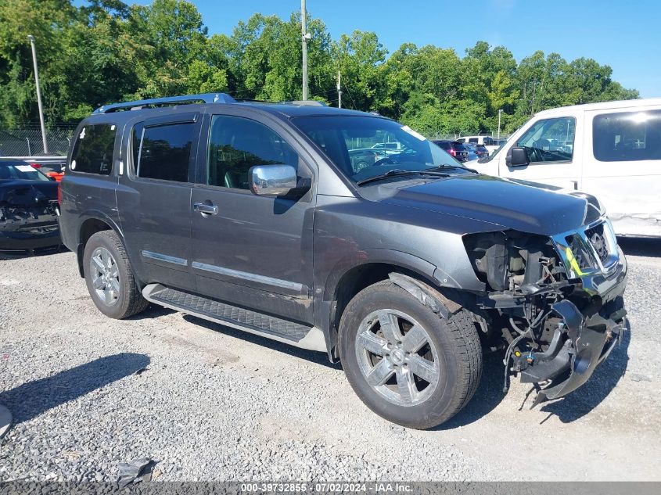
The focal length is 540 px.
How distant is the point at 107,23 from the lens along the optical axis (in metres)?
40.9

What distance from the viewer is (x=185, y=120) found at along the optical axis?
14.9ft

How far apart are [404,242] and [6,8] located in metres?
43.9

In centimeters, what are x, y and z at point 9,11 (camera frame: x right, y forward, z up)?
(-2176, 3697, 1603)

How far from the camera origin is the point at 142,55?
40.6 m

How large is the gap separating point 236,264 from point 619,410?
9.10 ft

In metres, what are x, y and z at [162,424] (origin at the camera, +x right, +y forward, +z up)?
(-1.05, 3.39, -1.10)

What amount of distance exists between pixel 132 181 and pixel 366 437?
313cm

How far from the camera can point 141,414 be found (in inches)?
138

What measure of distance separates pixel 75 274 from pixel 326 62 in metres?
54.9

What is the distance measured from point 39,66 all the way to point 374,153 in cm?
4325

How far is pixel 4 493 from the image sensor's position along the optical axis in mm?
2732

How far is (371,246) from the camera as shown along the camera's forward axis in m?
3.24

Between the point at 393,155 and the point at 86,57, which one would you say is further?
the point at 86,57

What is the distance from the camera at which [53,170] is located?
1298cm

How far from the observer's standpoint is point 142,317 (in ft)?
18.0

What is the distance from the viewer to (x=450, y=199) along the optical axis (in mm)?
3301

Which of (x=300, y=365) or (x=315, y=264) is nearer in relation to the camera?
(x=315, y=264)

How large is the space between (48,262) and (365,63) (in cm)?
5893

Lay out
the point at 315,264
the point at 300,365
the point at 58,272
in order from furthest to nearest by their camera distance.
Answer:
1. the point at 58,272
2. the point at 300,365
3. the point at 315,264

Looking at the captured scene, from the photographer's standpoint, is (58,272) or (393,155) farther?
(58,272)

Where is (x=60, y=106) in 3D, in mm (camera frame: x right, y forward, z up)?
(-19474, 39312, 10161)

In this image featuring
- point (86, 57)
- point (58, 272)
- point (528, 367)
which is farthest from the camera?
point (86, 57)
